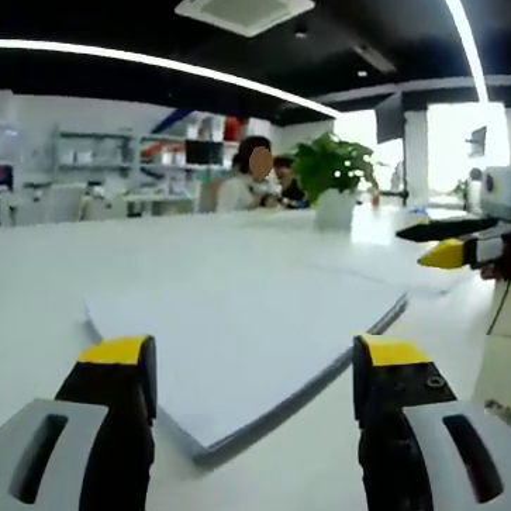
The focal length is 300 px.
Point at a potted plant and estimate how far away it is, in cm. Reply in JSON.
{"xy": [331, 166], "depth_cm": 93.4}
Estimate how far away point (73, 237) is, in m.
0.72
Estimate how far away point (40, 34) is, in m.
2.39
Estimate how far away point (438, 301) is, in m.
0.32
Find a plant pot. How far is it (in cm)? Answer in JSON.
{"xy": [335, 207], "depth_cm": 95.3}
